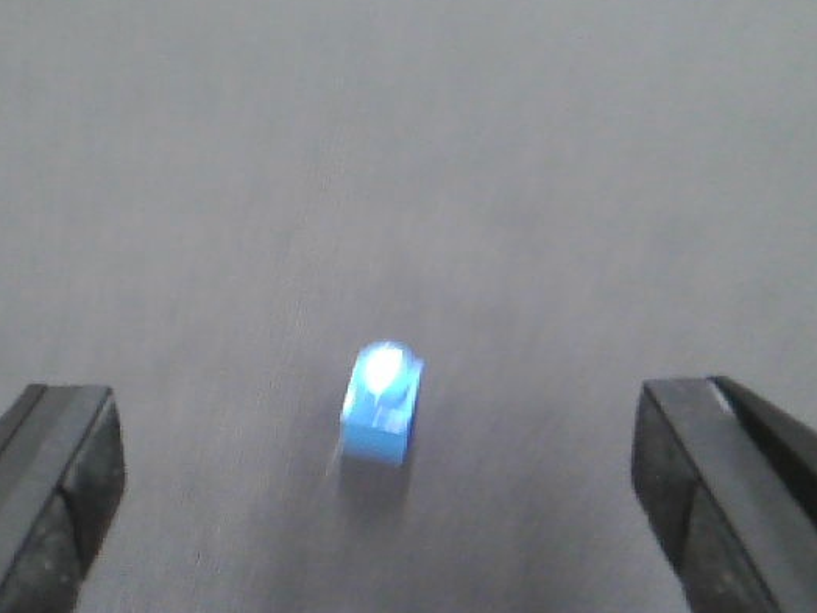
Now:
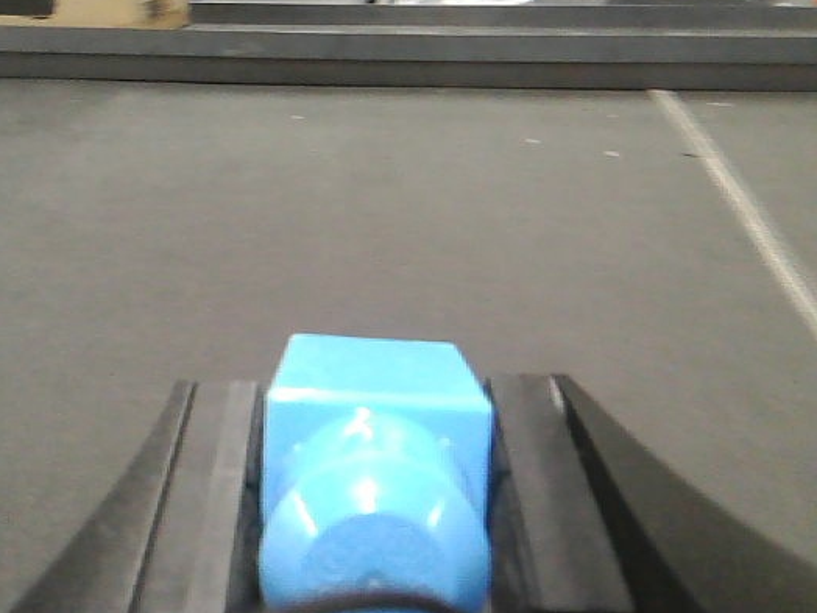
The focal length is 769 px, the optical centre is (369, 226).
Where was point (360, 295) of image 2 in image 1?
[438, 124]
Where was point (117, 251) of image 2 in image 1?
[145, 34]
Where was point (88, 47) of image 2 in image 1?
out of view
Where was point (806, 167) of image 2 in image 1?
out of view
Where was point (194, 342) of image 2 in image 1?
[235, 170]
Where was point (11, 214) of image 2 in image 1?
out of view
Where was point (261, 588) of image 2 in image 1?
moved
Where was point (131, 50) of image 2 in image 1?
out of view
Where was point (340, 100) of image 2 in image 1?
out of view
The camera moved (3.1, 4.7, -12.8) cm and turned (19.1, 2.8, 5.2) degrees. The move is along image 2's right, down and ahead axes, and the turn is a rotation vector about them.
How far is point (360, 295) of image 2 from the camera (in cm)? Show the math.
In image 1: (438, 124)
Lens distortion: small
With the camera's turn undone = (438, 124) rotated by (-19.1, -2.8, -5.2) degrees = (403, 378)
Shift in y = 378 - 295 = 83 px
Pixels from centre = 378 - 226 = 152 px
Depth = (focal length * move down - pixels from centre * move ahead) / shift = (769 * 4.7 - 152 * (-12.8)) / 83 = (3614.3 - (-1945.6)) / 83 = 5559.9 / 83 = 67.0 cm
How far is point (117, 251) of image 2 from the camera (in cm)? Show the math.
In image 1: (145, 34)
Lens distortion: small
With the camera's turn undone = (145, 34) rotated by (-19.1, -2.8, -5.2) degrees = (104, 316)
Shift in y = 316 - 251 = 65 px
Pixels from centre = 316 - 226 = 90 px
Depth = (focal length * move down - pixels from centre * move ahead) / shift = (769 * 4.7 - 90 * (-12.8)) / 65 = (3614.3 - (-1152)) / 65 = 4766.3 / 65 = 73.3 cm
